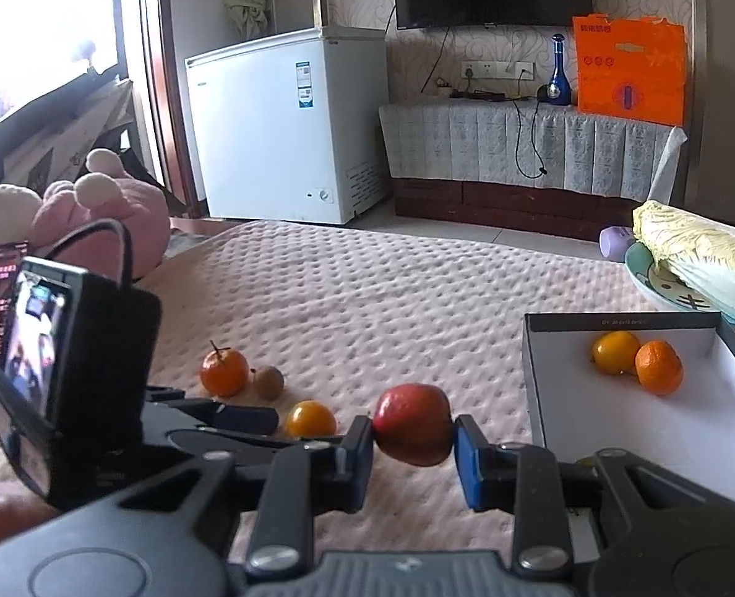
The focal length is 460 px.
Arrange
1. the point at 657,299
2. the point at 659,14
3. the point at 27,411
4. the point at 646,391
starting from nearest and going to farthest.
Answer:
the point at 27,411 < the point at 646,391 < the point at 657,299 < the point at 659,14

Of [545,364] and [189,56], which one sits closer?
[545,364]

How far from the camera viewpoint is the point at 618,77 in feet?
4.27

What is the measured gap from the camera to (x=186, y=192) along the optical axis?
2285 millimetres

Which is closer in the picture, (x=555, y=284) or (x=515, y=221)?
(x=555, y=284)

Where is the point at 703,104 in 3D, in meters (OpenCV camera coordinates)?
(1.389, -0.846, 1.420)

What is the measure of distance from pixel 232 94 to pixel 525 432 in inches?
79.31

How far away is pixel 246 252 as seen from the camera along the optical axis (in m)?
0.60

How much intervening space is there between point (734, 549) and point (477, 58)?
7.336 feet

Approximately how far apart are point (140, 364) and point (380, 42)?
2190 millimetres

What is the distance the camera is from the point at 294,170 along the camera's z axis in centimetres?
192.2

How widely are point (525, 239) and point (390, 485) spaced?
5.292 feet

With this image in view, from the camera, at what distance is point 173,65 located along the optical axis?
2004 millimetres

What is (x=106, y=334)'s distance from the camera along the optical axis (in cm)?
12.6

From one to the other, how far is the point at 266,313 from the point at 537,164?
146.3 centimetres

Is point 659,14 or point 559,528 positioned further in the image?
point 659,14

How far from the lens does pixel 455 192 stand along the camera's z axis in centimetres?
185.2

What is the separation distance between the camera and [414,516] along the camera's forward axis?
235 mm

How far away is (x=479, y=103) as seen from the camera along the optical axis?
1.73 m

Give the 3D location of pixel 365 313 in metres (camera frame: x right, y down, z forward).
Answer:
(-0.002, 0.014, 0.436)

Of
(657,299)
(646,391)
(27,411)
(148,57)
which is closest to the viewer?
(27,411)

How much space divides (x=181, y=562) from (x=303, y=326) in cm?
37.8

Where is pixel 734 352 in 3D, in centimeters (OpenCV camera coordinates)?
(27.6, 4.0, 26.4)
